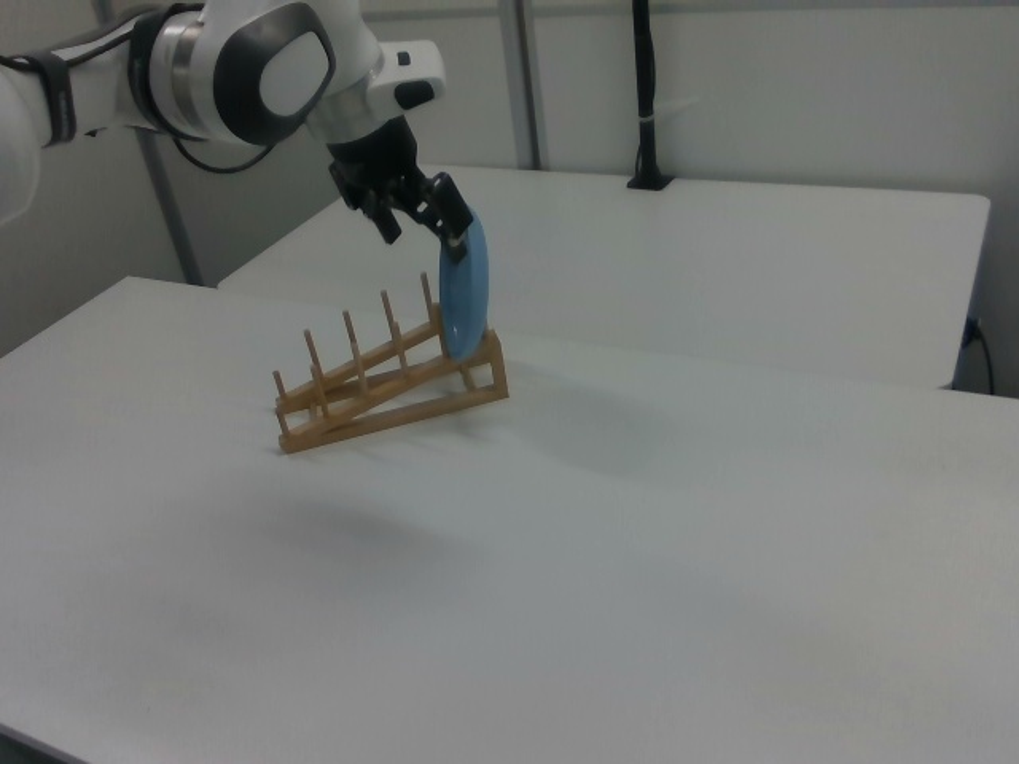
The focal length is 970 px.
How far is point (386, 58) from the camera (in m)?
0.823
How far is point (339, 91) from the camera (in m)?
0.793
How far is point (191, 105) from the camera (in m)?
0.718
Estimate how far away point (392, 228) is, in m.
0.998
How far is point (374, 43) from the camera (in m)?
0.806
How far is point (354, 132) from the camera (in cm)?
82.3
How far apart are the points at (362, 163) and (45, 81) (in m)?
0.261
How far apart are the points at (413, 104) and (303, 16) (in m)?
0.129
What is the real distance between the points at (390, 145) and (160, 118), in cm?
19.5
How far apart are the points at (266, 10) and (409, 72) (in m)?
0.139
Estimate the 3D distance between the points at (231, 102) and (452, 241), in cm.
27.7
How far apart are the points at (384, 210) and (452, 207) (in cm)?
12.1
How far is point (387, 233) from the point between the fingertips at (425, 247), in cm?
4.6
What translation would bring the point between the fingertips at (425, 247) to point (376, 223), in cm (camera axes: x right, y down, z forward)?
-5.0, -2.4, -0.4
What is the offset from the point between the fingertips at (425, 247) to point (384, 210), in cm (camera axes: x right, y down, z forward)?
-4.2, -3.7, 0.0
